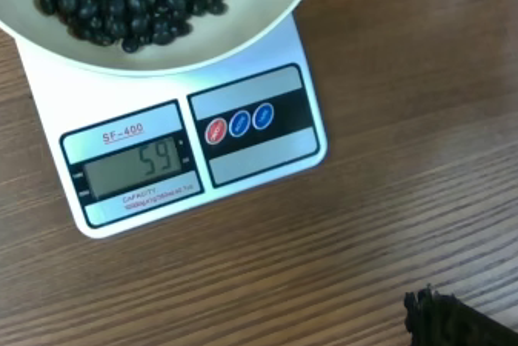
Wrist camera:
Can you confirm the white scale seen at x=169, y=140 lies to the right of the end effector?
no
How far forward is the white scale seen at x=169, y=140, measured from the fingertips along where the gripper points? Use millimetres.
180 mm
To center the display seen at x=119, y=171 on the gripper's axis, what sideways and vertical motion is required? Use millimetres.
left by 39 mm, down by 65 mm
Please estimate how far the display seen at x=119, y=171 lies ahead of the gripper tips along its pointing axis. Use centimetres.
17.0 cm
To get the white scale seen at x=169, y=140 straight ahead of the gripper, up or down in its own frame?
down
